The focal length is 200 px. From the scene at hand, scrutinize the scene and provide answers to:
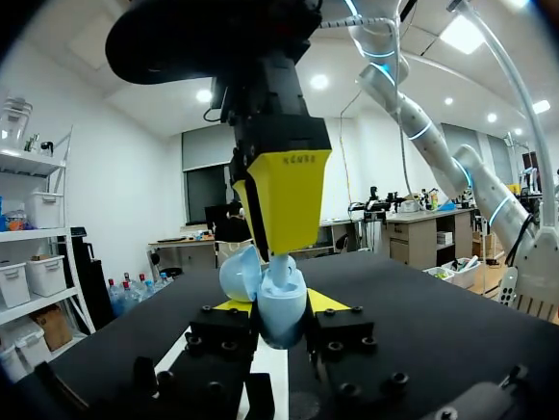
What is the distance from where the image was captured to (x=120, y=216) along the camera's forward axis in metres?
1.811

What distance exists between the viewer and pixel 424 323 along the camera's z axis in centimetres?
19.4

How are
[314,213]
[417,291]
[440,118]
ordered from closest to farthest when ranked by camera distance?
[314,213]
[417,291]
[440,118]

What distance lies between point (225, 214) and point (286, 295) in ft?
6.868

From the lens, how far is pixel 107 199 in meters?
1.603

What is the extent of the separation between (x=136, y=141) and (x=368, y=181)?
10.918 feet

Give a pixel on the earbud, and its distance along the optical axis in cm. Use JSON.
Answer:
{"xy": [282, 265], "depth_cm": 9.2}

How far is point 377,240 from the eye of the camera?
82.33 inches

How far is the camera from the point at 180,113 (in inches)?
90.98

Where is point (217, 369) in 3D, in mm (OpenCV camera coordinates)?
(-20, 51, 48)

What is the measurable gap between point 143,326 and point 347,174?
296.3cm

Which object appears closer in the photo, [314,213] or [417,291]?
[314,213]

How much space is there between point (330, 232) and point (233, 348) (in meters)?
2.601

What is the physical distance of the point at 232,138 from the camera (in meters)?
2.966

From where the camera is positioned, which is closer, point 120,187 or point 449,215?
point 449,215

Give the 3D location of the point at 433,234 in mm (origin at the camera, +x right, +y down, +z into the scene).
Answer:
(1383, 213, 1428)

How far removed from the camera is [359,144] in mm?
2872

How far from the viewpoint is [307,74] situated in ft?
6.241
